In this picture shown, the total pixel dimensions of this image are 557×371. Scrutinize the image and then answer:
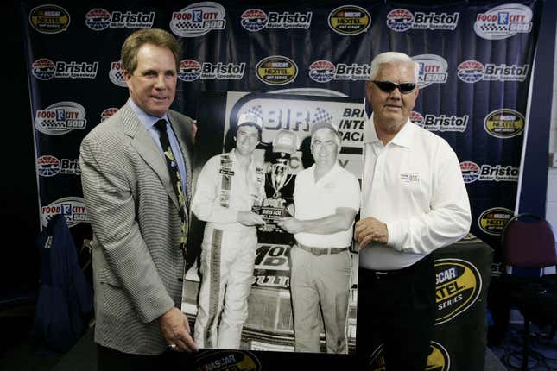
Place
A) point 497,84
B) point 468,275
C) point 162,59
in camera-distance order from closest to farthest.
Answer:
1. point 162,59
2. point 468,275
3. point 497,84

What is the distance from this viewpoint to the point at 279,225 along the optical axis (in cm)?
150

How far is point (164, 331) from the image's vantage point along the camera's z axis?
1405mm

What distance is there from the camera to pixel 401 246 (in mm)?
1573

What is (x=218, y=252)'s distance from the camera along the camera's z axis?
1481mm

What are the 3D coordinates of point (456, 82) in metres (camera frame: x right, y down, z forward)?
(1.61, -0.94, 3.54)

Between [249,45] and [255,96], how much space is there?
7.40ft

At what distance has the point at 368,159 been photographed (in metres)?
1.70

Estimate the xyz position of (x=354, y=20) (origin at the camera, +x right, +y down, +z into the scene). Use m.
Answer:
(0.68, -1.49, 3.51)

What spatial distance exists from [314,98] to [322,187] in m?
0.36

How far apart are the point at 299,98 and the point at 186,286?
2.76 ft

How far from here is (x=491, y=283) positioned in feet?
11.8

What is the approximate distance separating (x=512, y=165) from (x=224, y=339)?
3.24 metres

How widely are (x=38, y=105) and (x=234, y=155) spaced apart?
303 cm

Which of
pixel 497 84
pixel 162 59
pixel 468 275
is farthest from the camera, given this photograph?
pixel 497 84

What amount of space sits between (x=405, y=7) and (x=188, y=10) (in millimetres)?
1959

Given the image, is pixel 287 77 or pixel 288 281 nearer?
pixel 288 281

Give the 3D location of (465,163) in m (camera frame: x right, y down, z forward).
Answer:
(1.72, -0.20, 3.59)

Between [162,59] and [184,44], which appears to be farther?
[184,44]

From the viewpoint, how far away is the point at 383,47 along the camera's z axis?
3.55 m

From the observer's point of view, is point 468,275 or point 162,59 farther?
point 468,275

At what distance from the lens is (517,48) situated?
3.48 m

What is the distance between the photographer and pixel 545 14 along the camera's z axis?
352cm
